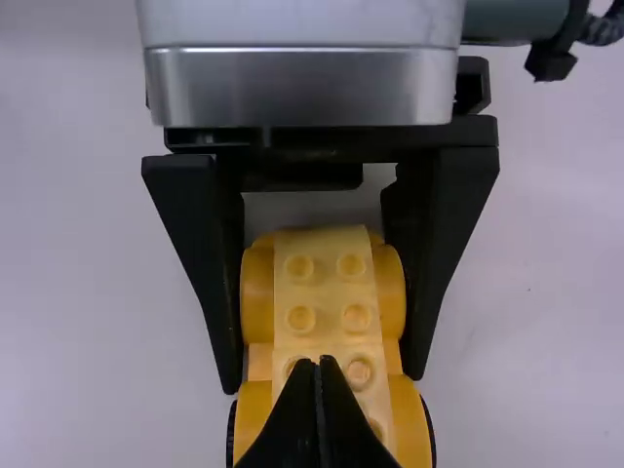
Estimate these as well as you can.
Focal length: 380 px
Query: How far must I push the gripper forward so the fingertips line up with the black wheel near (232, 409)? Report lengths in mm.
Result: 12 mm
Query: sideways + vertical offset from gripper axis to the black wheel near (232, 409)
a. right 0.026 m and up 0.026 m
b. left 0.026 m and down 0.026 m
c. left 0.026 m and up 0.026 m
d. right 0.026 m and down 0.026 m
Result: b. left 0.026 m and down 0.026 m
